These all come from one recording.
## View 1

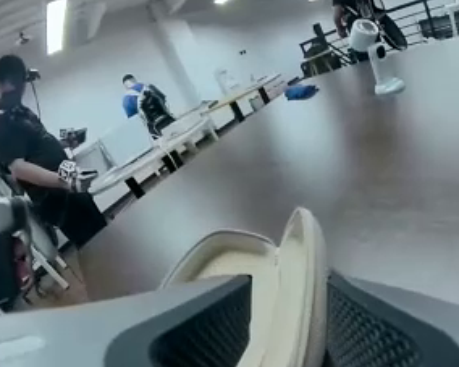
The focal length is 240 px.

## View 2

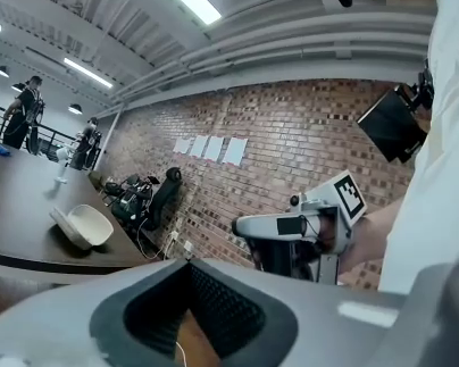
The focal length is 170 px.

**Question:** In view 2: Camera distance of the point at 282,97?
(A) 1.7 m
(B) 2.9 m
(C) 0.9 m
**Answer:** A

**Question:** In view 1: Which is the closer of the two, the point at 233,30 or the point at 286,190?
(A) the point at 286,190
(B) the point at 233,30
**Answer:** A

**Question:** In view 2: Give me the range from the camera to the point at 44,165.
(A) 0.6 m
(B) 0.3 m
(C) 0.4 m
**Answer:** A

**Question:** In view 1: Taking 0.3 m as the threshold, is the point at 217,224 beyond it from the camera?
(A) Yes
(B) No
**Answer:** A

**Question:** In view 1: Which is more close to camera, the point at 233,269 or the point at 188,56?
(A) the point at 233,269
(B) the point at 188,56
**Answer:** A

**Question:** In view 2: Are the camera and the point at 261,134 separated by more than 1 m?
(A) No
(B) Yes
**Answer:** B

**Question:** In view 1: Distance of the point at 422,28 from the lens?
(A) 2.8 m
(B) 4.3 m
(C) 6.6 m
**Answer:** A

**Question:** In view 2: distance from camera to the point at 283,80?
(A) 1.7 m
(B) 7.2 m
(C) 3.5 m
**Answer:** A

